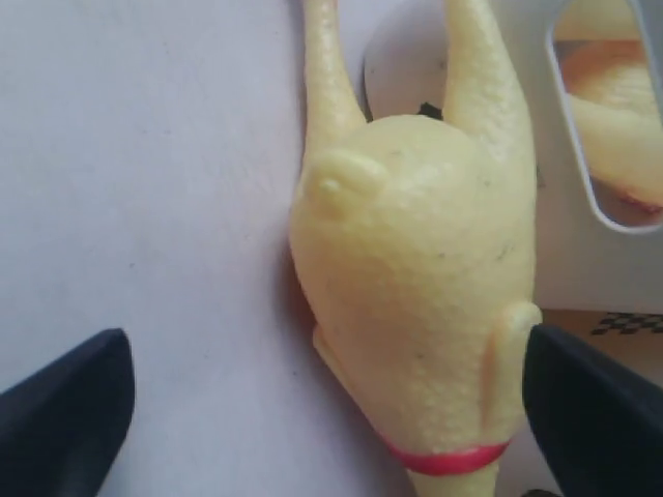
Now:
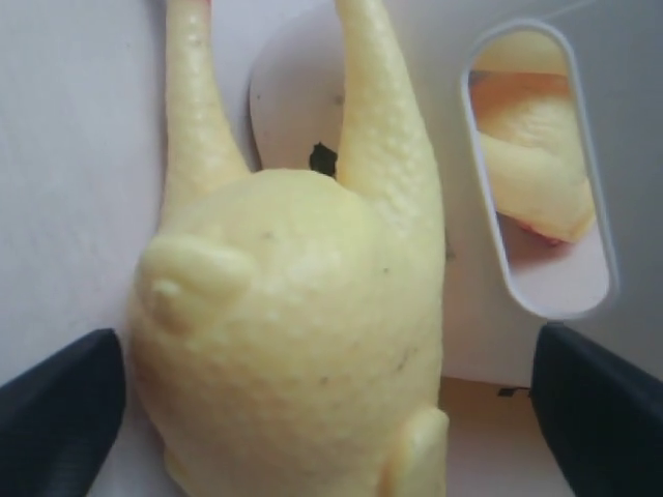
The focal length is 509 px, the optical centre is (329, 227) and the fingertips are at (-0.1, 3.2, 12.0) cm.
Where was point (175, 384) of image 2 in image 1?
[332, 258]
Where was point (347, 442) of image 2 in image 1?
[459, 309]
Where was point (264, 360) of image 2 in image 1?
[397, 238]
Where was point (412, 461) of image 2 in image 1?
[511, 334]
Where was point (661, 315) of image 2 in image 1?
out of view
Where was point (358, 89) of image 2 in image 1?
[460, 49]
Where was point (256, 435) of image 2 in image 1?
[391, 297]
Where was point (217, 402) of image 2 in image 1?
[363, 270]
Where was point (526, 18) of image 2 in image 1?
out of view
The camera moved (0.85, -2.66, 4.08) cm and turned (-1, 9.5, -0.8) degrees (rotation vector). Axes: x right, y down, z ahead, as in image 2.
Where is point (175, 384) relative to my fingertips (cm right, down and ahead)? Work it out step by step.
In image 1: (332, 258)
Lens distortion: small
Without the rotation = (332, 258) rotated by (1, -9.5, 0.8) degrees = (247, 249)
Disparity in y = 249 − 384 = -135 px
Pixels from centre = 249 − 227 = 22 px
Depth = (focal length × move down − pixels from centre × move ahead) ÷ disparity = (509 × (-2.66) − 22 × 4.08) ÷ (-135) = (-1353.94 − 89.76) ÷ (-135) = -1443.7 ÷ (-135) = 10.7 cm
Right of the camera = (x − centre x) × depth ÷ focal length = (175 − 329) × 10.7 ÷ 509 = -3.2 cm
Down from the camera = (y − centre y) × depth ÷ focal length = (384 − 227) × 10.7 ÷ 509 = 3.3 cm
Offset = (right, down, depth) − fingertips = (-3.2, 3.3, 10.7) − (-0.1, 3.2, 12.0) = (-3.1, 0.1, -1.3) cm
Is that point where the fingertips would close? maybe
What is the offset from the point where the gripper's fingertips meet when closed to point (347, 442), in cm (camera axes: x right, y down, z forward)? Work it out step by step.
In image 1: (459, 309)
Lens distortion: small
Without the rotation = (459, 309) rotated by (1, -9.5, 0.8) degrees = (371, 299)
Disparity in y = 299 − 442 = -143 px
Pixels from centre = 299 − 227 = 72 px
Depth = (focal length × move down − pixels from centre × move ahead) ÷ disparity = (509 × (-2.66) − 72 × 4.08) ÷ (-143) = (-1353.94 − 293.76) ÷ (-143) = -1647.7 ÷ (-143) = 11.5 cm
Right of the camera = (x − centre x) × depth ÷ focal length = (347 − 329) × 11.5 ÷ 509 = 0.4 cm
Down from the camera = (y − centre y) × depth ÷ focal length = (442 − 227) × 11.5 ÷ 509 = 4.9 cm
Offset = (right, down, depth) − fingertips = (0.4, 4.9, 11.5) − (-0.1, 3.2, 12.0) = (0.5, 1.7, -0.5) cm
Is that point where the fingertips would close? maybe
